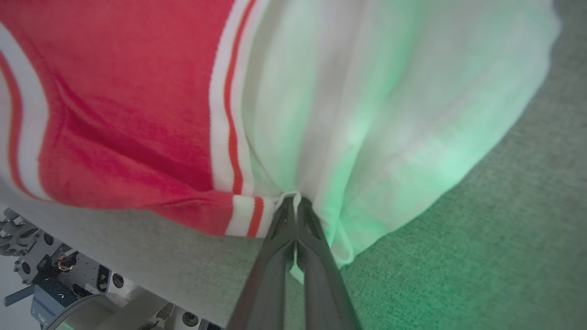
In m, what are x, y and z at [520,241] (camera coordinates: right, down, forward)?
(0.074, 0.025, 0.071)

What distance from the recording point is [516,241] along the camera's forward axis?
0.233 feet

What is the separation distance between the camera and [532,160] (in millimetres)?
65

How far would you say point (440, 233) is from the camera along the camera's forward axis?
79mm

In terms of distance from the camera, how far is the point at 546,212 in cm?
6.6

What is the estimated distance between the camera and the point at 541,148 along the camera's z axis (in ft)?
0.209

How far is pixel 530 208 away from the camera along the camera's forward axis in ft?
0.221

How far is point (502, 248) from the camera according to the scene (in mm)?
73

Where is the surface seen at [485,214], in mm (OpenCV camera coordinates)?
(64, 16, 73)

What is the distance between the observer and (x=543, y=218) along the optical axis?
0.218 ft

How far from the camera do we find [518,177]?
0.223 ft

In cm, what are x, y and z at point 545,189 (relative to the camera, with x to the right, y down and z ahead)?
(7.6, 0.7, 6.5)

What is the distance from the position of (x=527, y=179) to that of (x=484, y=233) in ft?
0.070
